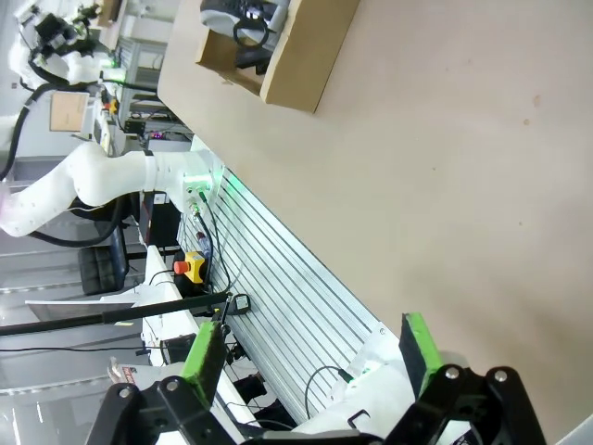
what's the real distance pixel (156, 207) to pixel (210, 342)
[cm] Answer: 223.4 cm
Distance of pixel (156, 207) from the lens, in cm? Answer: 215.1 cm
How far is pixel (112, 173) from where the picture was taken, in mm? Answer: 725 mm
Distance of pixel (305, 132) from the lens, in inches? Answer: 17.7 in
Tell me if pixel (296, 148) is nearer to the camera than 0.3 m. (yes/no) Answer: no
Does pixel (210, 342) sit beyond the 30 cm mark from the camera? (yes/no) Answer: no
